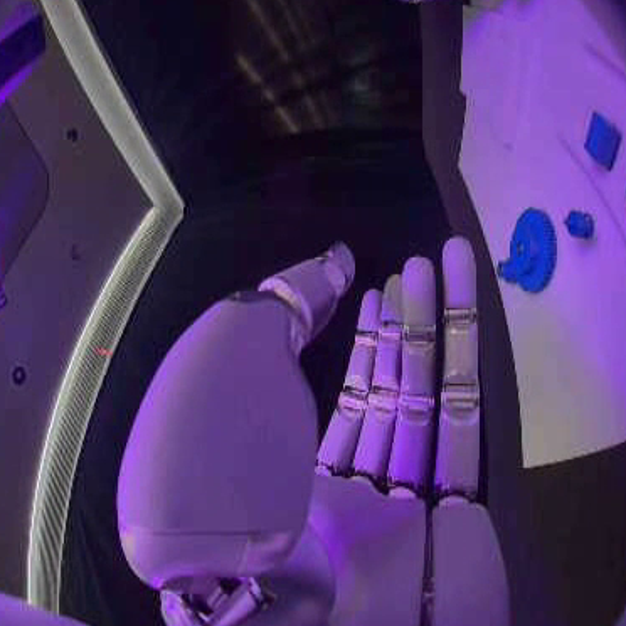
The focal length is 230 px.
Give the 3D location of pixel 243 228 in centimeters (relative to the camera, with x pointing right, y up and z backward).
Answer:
(-33.6, 33.6, -105.5)

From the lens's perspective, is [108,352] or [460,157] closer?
[460,157]

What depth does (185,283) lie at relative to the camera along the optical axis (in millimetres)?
1001

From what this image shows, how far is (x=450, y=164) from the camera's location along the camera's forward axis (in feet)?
1.184

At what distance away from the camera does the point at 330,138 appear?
3.818 feet

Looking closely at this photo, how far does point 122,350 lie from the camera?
36.77 inches

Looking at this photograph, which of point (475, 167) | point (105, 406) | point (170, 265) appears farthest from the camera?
point (170, 265)

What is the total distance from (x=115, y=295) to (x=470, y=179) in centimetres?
149.2

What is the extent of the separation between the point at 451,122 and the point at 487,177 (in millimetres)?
154

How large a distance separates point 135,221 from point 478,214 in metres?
1.595

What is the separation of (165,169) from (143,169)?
13.7cm

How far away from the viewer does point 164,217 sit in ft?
4.137

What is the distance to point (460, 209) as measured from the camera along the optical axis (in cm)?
34.4

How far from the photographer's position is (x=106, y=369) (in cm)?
87.4

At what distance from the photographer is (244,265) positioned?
36.61 inches

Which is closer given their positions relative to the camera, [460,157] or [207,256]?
[460,157]

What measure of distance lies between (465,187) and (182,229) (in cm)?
143.9

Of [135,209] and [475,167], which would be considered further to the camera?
[135,209]

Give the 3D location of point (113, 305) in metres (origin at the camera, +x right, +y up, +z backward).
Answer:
(-1.082, 0.061, -0.952)

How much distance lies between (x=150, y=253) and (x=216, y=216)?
0.462m

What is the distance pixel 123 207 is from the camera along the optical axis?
3.363 feet

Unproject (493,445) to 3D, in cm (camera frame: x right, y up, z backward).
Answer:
(24.4, -13.3, -22.5)

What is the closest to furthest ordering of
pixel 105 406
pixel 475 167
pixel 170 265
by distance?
pixel 475 167, pixel 105 406, pixel 170 265
